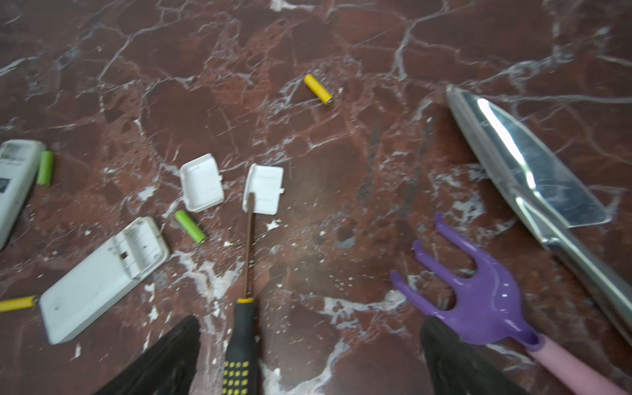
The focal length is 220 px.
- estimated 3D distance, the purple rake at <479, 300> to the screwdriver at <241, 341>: 0.198 m
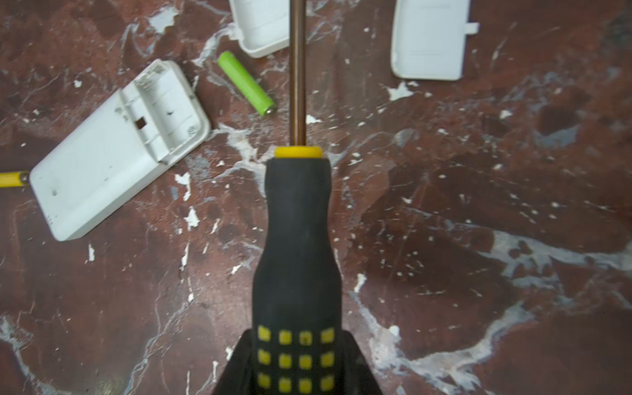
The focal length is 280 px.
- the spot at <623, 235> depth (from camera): 0.144 m
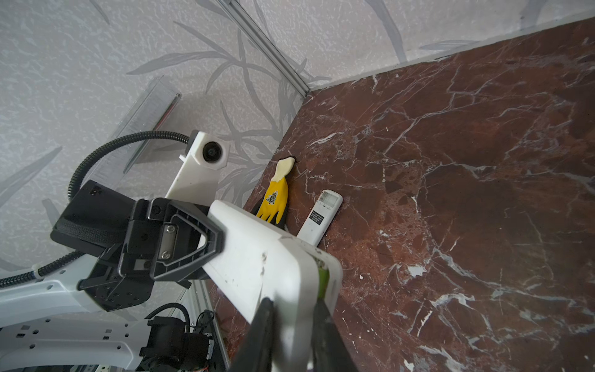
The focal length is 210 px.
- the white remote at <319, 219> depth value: 0.417 m
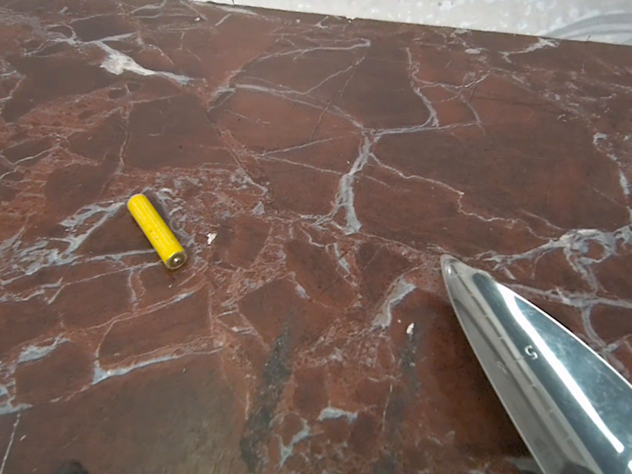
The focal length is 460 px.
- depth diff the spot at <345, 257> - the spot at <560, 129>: -0.079 m
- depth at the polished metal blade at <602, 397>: 0.168 m
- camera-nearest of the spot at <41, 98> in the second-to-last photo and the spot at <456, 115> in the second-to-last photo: the spot at <456, 115> in the second-to-last photo
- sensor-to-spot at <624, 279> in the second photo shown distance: 0.145 m
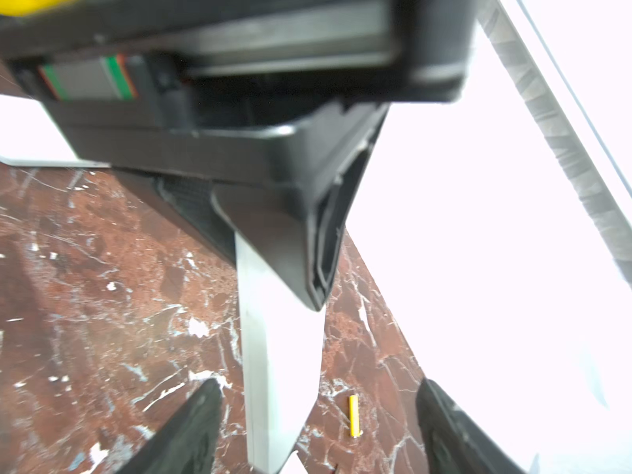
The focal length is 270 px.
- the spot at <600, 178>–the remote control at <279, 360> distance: 0.522 m
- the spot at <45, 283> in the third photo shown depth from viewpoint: 0.251 m
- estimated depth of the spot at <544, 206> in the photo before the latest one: 0.259 m
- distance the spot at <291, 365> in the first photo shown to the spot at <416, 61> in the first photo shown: 0.324 m
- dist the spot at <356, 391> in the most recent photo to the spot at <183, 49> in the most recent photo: 0.413 m
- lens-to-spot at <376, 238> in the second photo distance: 0.160 m
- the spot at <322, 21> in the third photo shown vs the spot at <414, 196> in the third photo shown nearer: the spot at <414, 196> in the third photo shown
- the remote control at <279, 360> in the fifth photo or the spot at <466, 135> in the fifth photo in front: the remote control at <279, 360> in the fifth photo
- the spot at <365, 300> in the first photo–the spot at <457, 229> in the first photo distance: 0.104 m
